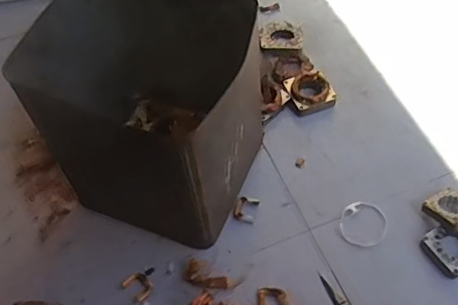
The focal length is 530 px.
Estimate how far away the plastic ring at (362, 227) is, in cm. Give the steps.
Opposite edges: (338, 225), (387, 225)
Physical size ~ 7.7 cm
Apparent size = 387 - 338 = 49 px
Distance from the camera = focal length * physical size / apparent size = 530 * 7.7 / 49 = 83.3 cm
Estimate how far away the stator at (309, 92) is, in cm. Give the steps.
Opposite edges: (288, 101), (331, 85)
Physical size ~ 8.1 cm
Apparent size = sqrt((331 - 288)**2 + (101 - 85)**2) = 46 px
Distance from the camera = focal length * physical size / apparent size = 530 * 8.1 / 46 = 93.3 cm
